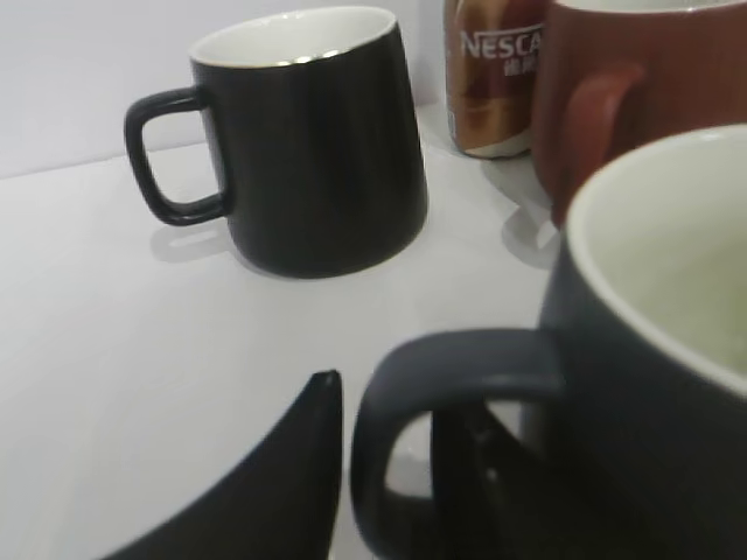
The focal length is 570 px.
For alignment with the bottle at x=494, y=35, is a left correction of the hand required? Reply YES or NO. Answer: NO
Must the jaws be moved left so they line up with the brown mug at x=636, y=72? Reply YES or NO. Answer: NO
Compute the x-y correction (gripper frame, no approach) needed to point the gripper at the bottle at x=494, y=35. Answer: 5.2 cm right; 7.7 cm up
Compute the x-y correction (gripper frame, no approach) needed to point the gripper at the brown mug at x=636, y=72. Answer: 8.3 cm right; 6.5 cm up
